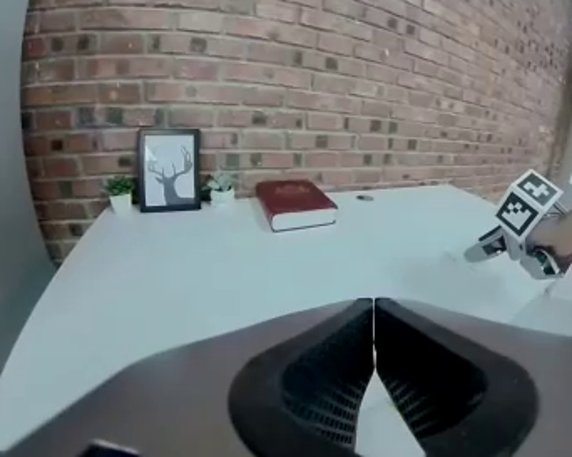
* **the surface at (224, 69) range from camera (centimeters):** 58
* **larger camera distance the surface at (459, 79) or the surface at (439, 297):** surface at (459, 79)
* **d(the surface at (454, 114), the surface at (286, 179)) (centimeters):** 74
* **the surface at (422, 143) camera range (centimeters):** 83
* **less depth (the surface at (311, 86) vs the surface at (454, 114)):** surface at (311, 86)
* **the surface at (286, 179) z distance from camera (centimeters):** 77
* **the surface at (311, 86) ↔ the surface at (459, 79) distance (centimeters):** 64
